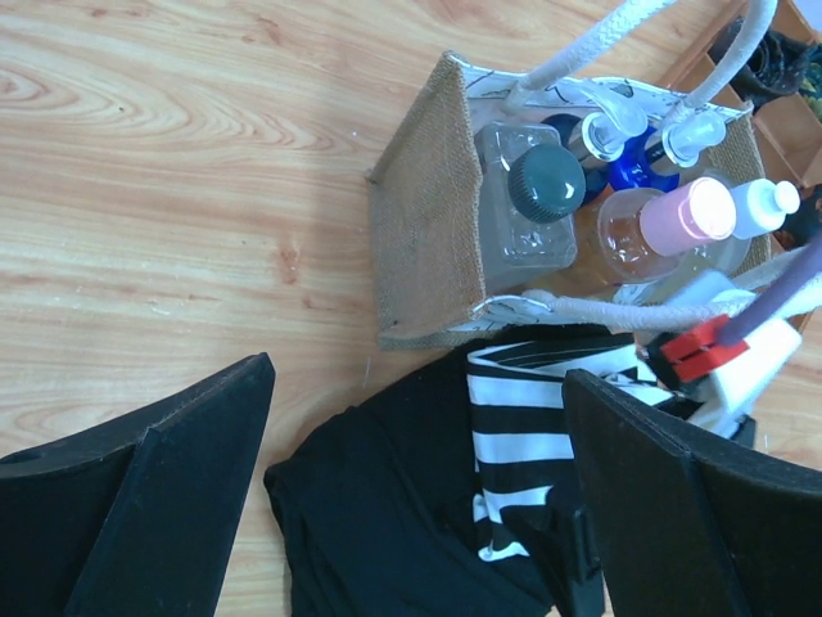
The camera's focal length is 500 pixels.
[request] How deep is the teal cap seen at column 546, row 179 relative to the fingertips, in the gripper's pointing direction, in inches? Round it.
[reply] 4 inches
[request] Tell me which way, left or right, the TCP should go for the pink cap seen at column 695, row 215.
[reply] Right
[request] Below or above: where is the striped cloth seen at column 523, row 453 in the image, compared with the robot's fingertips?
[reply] Below
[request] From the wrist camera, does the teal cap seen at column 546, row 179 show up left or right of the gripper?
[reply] Right
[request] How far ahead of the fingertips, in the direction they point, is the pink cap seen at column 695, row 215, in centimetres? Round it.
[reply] 10 centimetres
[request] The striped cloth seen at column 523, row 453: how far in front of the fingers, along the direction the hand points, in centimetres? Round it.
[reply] 7 centimetres
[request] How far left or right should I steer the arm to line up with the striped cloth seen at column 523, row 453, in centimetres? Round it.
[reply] 7 centimetres right
